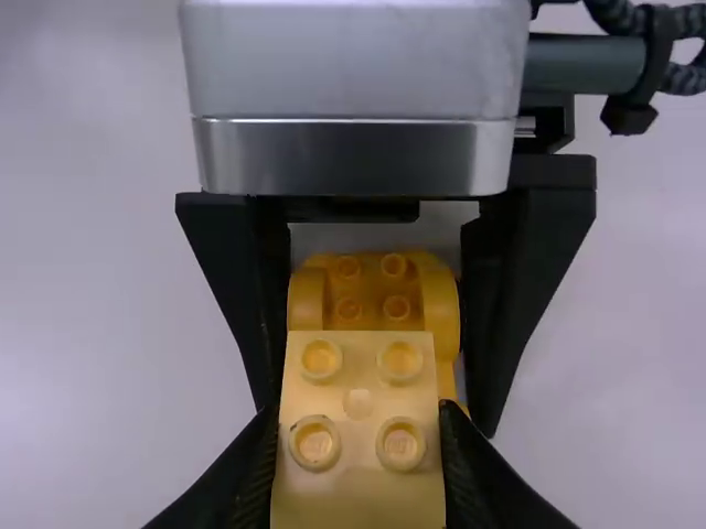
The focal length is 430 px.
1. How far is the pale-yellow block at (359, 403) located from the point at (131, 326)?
It's about 0.123 m.
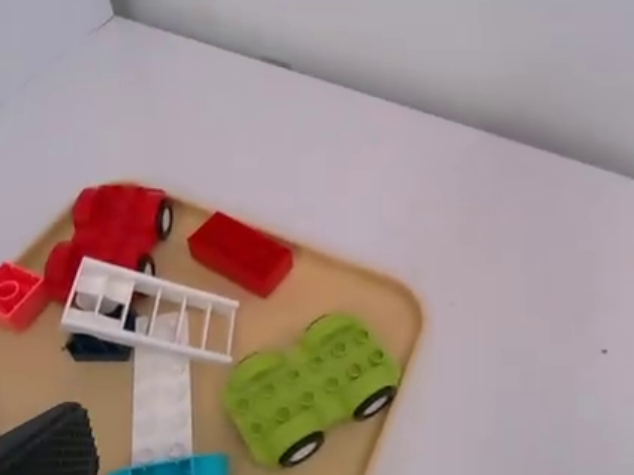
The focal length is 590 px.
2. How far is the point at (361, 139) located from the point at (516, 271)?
It's about 0.176 m.
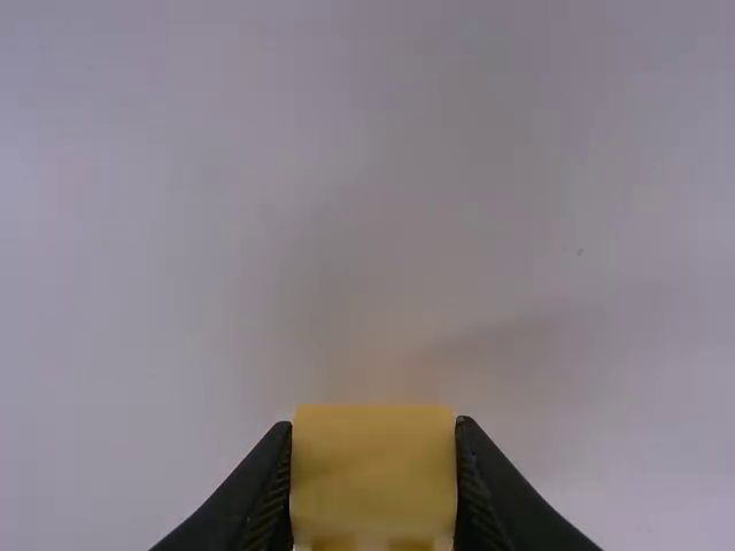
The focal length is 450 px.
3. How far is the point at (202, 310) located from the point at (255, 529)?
It's about 0.062 m.
